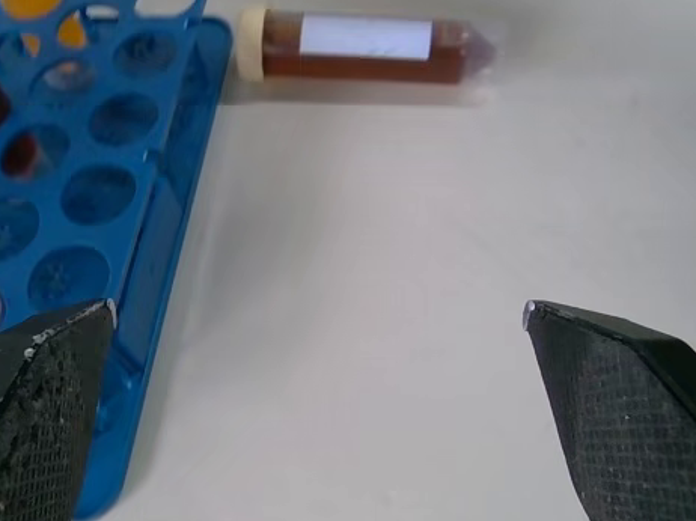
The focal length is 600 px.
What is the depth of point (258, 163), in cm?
26.6
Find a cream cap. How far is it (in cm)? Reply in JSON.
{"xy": [249, 47], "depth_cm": 26.7}
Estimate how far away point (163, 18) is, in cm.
25.2
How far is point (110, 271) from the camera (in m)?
0.195
